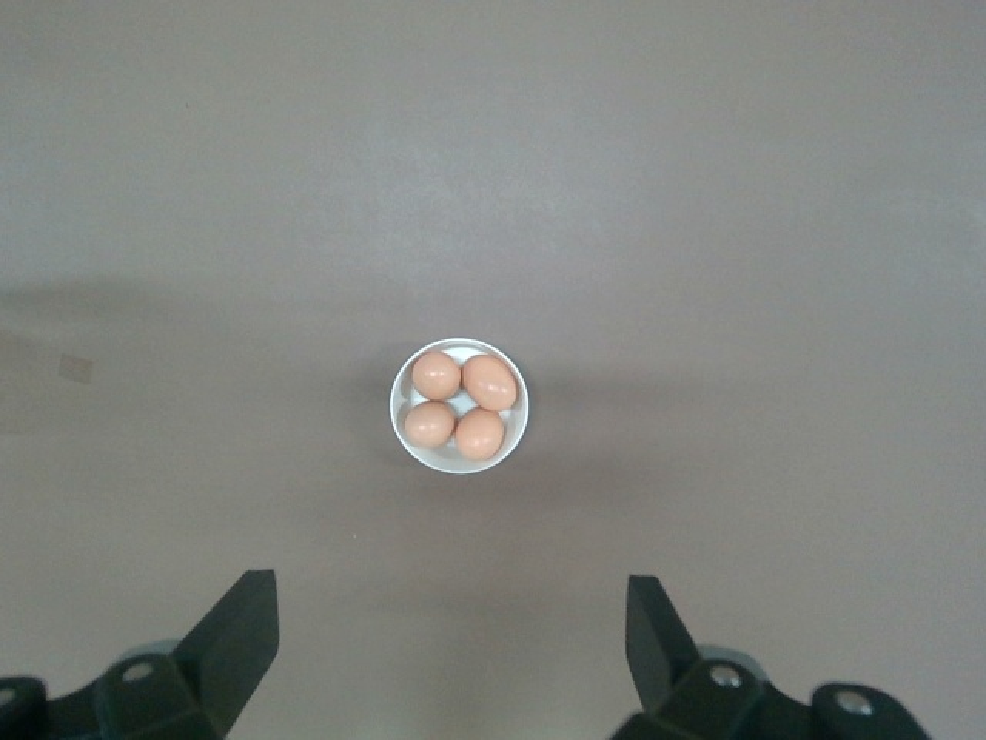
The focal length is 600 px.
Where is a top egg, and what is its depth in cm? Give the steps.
Position in the image: (436, 376)
Edges: (435, 352), (435, 400)
Apparent span = 400 - 352 = 48 px
True span ≈ 4.1 cm
Distance from the camera = focal length * true span / apparent span = 600 * 4.1 / 48 = 51.2 cm
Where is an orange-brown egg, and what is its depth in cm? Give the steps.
Position in the image: (429, 423)
Edges: (405, 423), (455, 423)
Apparent span = 455 - 405 = 50 px
True span ≈ 4.3 cm
Distance from the camera = focal length * true span / apparent span = 600 * 4.3 / 50 = 51.6 cm
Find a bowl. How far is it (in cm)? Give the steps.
Position in the image: (442, 458)
Edges: (390, 406), (527, 406)
Apparent span = 527 - 390 = 137 px
True span ≈ 12.0 cm
Distance from the camera = focal length * true span / apparent span = 600 * 12.0 / 137 = 52.6 cm
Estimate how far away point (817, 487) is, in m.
0.579
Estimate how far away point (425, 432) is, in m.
0.512
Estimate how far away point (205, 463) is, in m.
0.569
